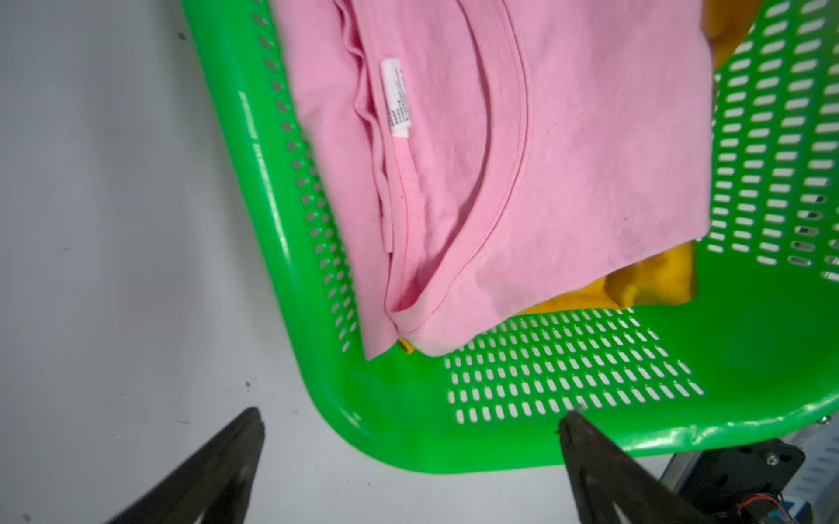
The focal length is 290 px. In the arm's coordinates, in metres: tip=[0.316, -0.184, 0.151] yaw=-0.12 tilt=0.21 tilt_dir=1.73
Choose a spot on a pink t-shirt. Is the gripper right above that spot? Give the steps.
Pink t-shirt: at (566, 182)
Going straight down, the gripper lands at: (423, 313)
Gap right in the image ≈ 0.078 m
Gap up in the image ≈ 0.068 m
Image right, in the arm's axes = (cos(yaw), sin(yaw)) = (cos(-0.12), sin(-0.12)) = (0.993, -0.120)
Image up, in the arm's axes = (-sin(yaw), cos(yaw)) = (0.120, 0.993)
Move = gap right × image right + gap up × image up = 0.078 × (0.993, -0.120) + 0.068 × (0.120, 0.993) = (0.086, 0.058) m
Target = tip + move = (0.316, -0.184) + (0.086, 0.058) = (0.402, -0.126) m
Length of the move = √(0.086² + 0.058²) = 0.104 m
Lined up (within 0.02 m)? 0.104 ≥ 0.02, so no
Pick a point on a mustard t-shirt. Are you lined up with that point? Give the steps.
Mustard t-shirt: at (650, 280)
Going straight down, the gripper lands at: (423, 313)
Gap right in the image ≈ 0.142 m
Gap up in the image ≈ 0.011 m
Image right, in the arm's axes = (cos(yaw), sin(yaw)) = (cos(-0.12), sin(-0.12)) = (0.993, -0.120)
Image up, in the arm's axes = (-sin(yaw), cos(yaw)) = (0.120, 0.993)
Move = gap right × image right + gap up × image up = 0.142 × (0.993, -0.120) + 0.011 × (0.120, 0.993) = (0.142, -0.006) m
Target = tip + move = (0.316, -0.184) + (0.142, -0.006) = (0.458, -0.190) m
Length of the move = √(0.142² + (-0.006)²) = 0.142 m
Lined up (within 0.02 m)? 0.142 ≥ 0.02, so no
